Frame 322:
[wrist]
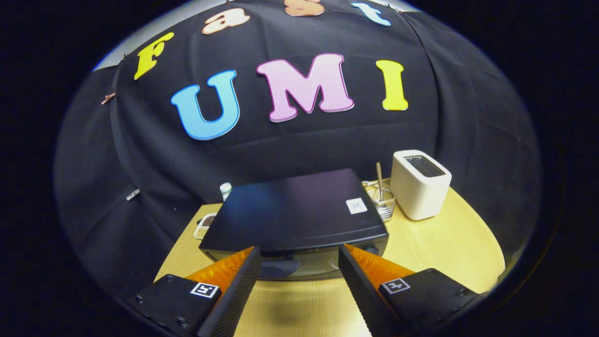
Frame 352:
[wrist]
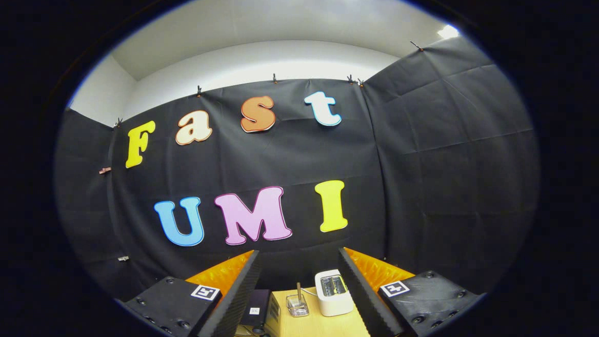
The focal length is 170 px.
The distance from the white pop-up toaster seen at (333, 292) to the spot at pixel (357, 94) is 1.35 m.
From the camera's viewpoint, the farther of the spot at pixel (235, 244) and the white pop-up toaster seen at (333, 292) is the spot at pixel (235, 244).
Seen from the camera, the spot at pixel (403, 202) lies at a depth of 0.81 m.
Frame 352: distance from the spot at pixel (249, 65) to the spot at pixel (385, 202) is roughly 1.59 m
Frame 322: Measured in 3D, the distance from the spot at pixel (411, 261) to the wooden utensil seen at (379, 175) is 0.33 m.
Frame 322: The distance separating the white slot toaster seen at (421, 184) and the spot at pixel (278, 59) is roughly 0.76 m.
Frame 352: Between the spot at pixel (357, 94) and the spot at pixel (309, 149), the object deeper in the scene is the spot at pixel (357, 94).
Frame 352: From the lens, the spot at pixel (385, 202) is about 0.94 m away.
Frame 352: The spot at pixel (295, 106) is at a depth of 0.98 m.
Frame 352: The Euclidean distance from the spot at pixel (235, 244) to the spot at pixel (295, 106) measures 0.98 m.
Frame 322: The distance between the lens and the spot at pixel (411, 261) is 0.28 m.
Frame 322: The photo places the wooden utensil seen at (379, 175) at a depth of 0.51 m.
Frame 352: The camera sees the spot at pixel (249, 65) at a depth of 1.13 m.
